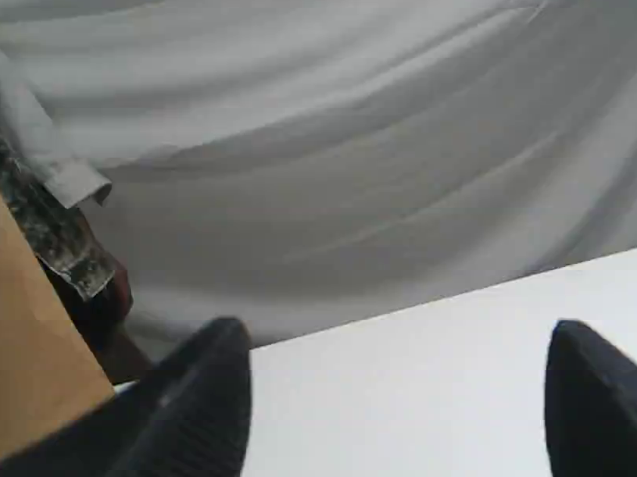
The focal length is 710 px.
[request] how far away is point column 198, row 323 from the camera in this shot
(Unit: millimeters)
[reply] 1312 millimeters
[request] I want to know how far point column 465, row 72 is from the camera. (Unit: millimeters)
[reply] 1106 millimeters
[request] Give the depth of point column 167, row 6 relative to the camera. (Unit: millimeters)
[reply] 1097 millimeters
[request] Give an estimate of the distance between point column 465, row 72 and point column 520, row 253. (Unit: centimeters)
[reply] 37.0 centimeters
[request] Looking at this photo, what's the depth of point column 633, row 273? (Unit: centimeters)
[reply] 61.7 centimeters
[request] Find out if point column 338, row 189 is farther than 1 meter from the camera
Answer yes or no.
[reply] yes
